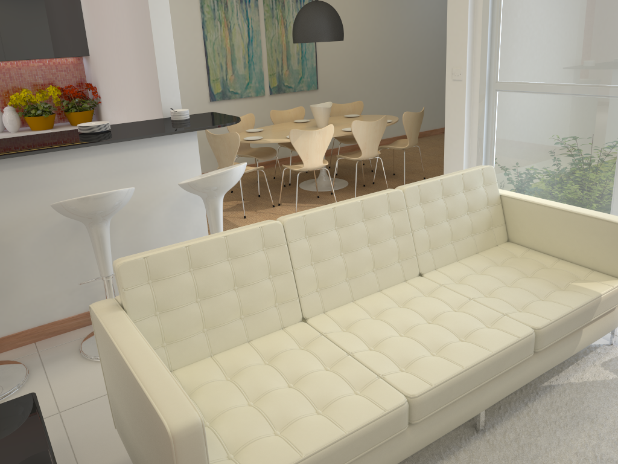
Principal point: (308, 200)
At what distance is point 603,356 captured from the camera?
2.91 meters

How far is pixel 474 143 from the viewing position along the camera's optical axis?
5.29 metres

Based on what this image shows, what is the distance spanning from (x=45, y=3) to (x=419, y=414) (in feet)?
17.6

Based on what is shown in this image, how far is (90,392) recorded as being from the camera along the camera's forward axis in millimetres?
2856

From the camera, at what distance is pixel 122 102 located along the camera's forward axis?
505cm

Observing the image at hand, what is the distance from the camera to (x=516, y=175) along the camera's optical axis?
5035 millimetres

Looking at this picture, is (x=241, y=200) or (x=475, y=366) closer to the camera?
(x=475, y=366)

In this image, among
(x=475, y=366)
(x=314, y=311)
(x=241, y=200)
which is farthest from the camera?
(x=241, y=200)

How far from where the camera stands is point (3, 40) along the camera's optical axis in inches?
208

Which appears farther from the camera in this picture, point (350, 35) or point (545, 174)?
point (350, 35)

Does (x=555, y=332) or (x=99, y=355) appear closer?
(x=99, y=355)

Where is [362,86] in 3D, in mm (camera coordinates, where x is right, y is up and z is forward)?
(836, 1779, 8366)

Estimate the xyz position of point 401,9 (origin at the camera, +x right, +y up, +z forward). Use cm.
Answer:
(147, 303, 848)

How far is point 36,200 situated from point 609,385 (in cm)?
333

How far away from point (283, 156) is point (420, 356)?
5.78m

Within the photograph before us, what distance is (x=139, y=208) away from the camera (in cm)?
359

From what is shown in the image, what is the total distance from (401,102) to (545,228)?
6013 millimetres

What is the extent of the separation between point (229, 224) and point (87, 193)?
6.99ft

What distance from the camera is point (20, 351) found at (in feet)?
10.8

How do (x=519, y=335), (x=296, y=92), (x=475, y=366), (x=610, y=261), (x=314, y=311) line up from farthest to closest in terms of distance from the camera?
(x=296, y=92), (x=610, y=261), (x=314, y=311), (x=519, y=335), (x=475, y=366)

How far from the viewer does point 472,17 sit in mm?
4965

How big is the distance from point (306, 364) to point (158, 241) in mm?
1844

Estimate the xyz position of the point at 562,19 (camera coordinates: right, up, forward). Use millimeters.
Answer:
(2071, 1482, 4371)
